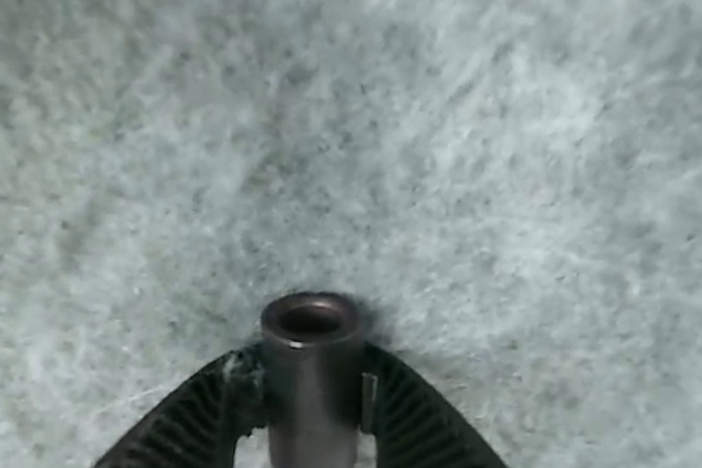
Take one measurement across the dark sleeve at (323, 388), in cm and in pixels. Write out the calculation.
True size ≈ 1.6 cm
Edges: (272, 391), (359, 387)
Apparent size = √((359 - 272)² + (391 - 387)²) = 87 px
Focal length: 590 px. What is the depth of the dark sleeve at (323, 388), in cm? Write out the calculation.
Depth = focal length × true size / apparent size = 590 × 1.6 / 87 = 10.9 cm
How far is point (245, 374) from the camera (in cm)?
11.0
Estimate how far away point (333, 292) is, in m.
0.111
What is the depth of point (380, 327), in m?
0.115
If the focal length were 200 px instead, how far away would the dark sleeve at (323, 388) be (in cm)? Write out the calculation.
Depth = focal length × true size / apparent size = 200 × 1.6 / 87 = 3.7 cm
